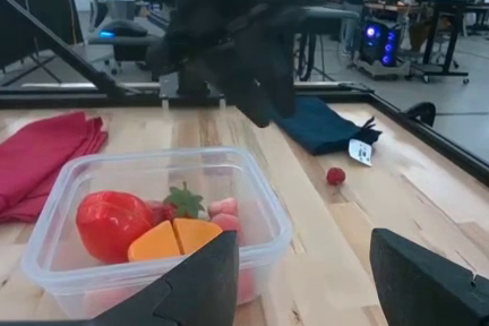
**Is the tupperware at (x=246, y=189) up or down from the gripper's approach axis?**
You'd move down.

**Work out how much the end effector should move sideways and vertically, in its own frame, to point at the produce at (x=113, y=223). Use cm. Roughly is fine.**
It's 13 cm to the left and 8 cm down in the gripper's frame.

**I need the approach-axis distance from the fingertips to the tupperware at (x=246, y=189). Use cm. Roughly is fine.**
Looks like 22 cm.

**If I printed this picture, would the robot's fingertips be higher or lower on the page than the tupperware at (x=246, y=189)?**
In the picture, the robot's fingertips appear lower than the tupperware at (x=246, y=189).

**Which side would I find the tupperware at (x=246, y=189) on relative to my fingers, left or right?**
For the tupperware at (x=246, y=189), it's left.

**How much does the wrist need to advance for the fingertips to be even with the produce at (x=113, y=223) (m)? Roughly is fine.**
0.16 m from the fingertips.

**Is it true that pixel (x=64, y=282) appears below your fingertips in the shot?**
Yes.

